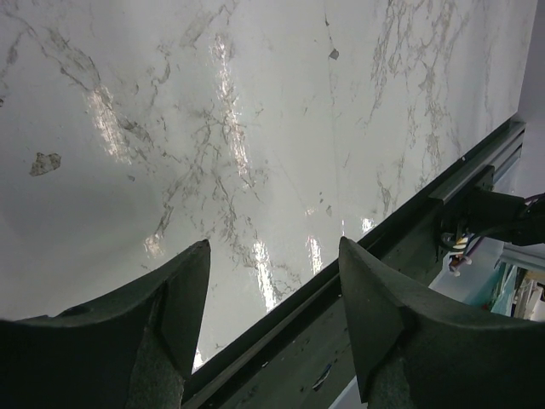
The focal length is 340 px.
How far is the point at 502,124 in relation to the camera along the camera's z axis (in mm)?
582

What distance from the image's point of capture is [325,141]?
0.229 m

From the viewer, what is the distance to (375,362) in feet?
0.304

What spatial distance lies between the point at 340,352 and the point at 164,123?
0.260 metres

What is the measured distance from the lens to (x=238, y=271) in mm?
201

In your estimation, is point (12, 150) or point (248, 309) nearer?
point (12, 150)

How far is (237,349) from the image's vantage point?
8.84 inches

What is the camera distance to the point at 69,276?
13.5 cm

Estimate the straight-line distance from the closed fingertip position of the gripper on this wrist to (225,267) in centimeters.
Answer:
5.5

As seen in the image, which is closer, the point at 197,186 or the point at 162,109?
the point at 162,109

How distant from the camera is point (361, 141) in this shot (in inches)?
10.25

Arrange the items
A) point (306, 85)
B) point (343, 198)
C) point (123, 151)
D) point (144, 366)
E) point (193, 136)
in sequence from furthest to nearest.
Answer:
point (343, 198)
point (306, 85)
point (193, 136)
point (123, 151)
point (144, 366)

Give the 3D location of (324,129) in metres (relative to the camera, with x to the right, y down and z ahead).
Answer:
(0.032, -0.052, 0.226)

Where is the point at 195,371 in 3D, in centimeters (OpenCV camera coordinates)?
(-4.8, 9.7, 19.5)

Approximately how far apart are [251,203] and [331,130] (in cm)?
8.1

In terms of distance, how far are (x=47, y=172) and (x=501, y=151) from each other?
0.653 metres

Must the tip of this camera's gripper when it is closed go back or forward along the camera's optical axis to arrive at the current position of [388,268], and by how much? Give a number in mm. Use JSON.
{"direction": "back", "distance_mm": 44}

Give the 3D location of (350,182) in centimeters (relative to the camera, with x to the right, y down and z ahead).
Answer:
(5.7, -1.8, 26.2)

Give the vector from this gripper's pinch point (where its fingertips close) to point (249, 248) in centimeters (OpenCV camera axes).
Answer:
(-1.5, 0.7, 5.3)

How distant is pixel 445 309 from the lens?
7.3 cm

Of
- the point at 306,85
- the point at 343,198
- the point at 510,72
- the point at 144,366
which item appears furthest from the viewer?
the point at 510,72

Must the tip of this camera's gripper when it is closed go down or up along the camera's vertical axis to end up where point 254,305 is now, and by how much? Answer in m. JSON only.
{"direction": "down", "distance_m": 0.047}

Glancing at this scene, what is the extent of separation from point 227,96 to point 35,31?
0.263 ft

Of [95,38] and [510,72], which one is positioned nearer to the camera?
[95,38]

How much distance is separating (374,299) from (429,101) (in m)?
0.294

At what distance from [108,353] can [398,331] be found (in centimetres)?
6.0

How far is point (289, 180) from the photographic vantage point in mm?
213
